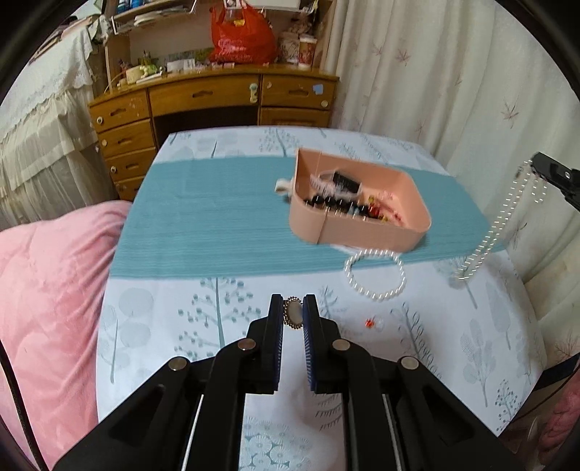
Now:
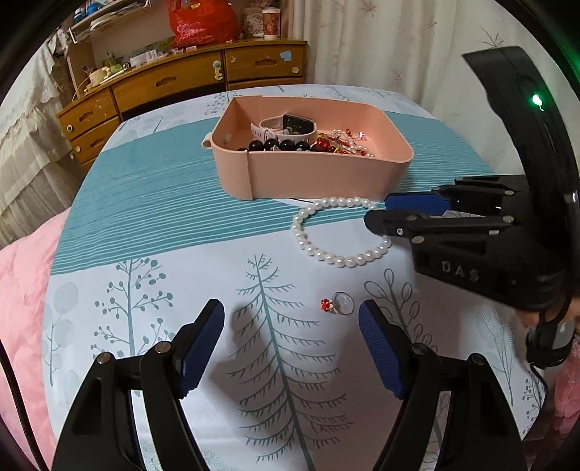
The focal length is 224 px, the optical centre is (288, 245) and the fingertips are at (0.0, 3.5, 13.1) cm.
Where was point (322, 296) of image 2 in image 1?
[365, 318]
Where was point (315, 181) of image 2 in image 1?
[363, 237]
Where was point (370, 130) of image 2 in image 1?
[400, 193]
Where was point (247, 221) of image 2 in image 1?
[312, 259]
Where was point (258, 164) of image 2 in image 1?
[329, 223]
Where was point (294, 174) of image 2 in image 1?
[351, 232]
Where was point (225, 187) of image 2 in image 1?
[295, 231]
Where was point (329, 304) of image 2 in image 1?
[371, 322]
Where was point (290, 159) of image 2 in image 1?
[353, 222]
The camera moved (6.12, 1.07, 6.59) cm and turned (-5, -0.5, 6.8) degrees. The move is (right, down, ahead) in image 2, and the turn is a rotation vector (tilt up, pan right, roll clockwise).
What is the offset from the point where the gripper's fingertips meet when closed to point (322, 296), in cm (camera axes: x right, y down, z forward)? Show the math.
Same point in image 1: (365, 318)
Lens distortion: too large to triangulate
Depth ≈ 14.0 cm
Right of the camera = (x − centre x) × depth ÷ focal length = (322 − 288) × 14.0 ÷ 224 = 2.1 cm
Down from the camera = (y − centre y) × depth ÷ focal length = (296 − 245) × 14.0 ÷ 224 = 3.2 cm
Offset = (right, down, depth) − fingertips = (2.1, 3.2, 14.0) − (0.0, 3.5, 13.1) = (2.1, -0.3, 0.9) cm
Between the fingers? maybe
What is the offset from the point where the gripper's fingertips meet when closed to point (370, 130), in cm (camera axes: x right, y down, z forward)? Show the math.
Same point in image 1: (400, 193)
Lens distortion: too large to triangulate
Depth ≈ 23.9 cm
Right of the camera ≈ 10.2 cm
Down from the camera ≈ -14.5 cm
Offset = (right, down, depth) − fingertips = (10.2, -14.5, 23.9) − (0.0, 3.5, 13.1) = (10.2, -18.0, 10.8) cm
Between the fingers? no
